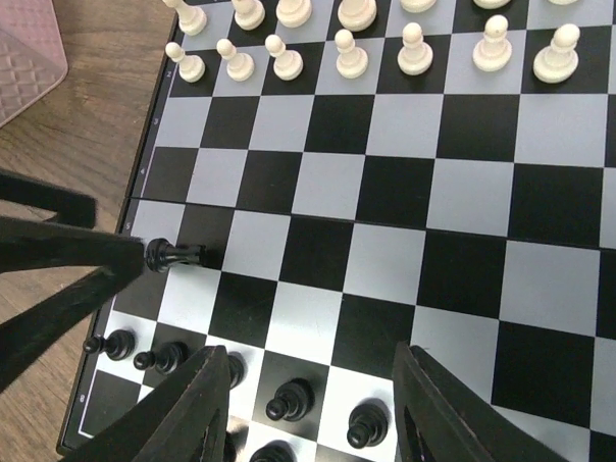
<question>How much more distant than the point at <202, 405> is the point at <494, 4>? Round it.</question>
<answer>4 inches</answer>
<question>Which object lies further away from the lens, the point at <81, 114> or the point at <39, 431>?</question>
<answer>the point at <81, 114></answer>
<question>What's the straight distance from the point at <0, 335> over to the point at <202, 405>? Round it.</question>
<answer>3 inches</answer>
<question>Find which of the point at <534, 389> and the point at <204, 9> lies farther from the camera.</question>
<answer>the point at <204, 9></answer>
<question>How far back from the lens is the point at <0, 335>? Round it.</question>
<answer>5 inches</answer>
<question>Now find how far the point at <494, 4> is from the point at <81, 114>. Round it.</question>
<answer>11 inches</answer>
